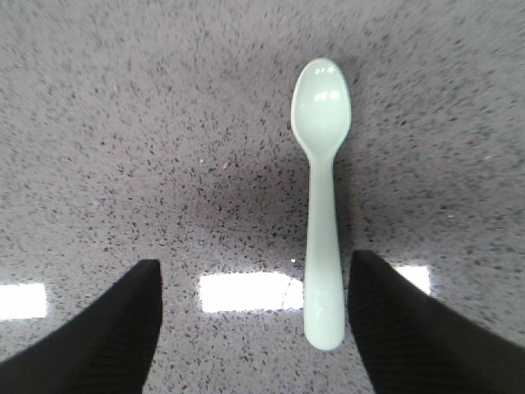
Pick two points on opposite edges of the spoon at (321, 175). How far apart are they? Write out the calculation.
Physical size ≈ 16.2 cm
Opposite edges: (321, 58), (321, 349)
Size in pixels = 349 − 58 = 291 px
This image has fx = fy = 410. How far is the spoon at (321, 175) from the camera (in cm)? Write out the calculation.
Distance from the camera = focal length × physical size ÷ size in pixels = 410 × 16.2 ÷ 291 = 22.8 cm
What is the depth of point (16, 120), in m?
0.27
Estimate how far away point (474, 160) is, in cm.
22.2
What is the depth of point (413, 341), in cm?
8.1
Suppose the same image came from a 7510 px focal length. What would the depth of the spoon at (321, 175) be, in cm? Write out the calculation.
Distance from the camera = focal length × physical size ÷ size in pixels = 7510 × 16.2 ÷ 291 = 418.1 cm
